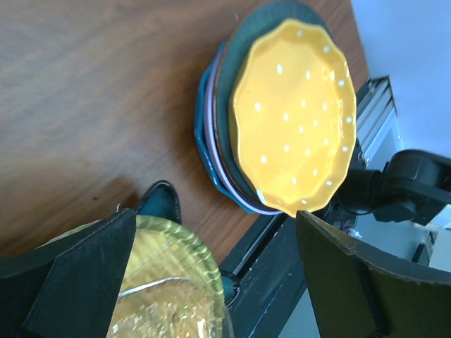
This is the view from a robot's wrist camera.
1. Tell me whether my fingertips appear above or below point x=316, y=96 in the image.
Below
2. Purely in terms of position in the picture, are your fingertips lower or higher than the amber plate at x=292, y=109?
Lower
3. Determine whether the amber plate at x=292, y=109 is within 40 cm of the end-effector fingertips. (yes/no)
Yes
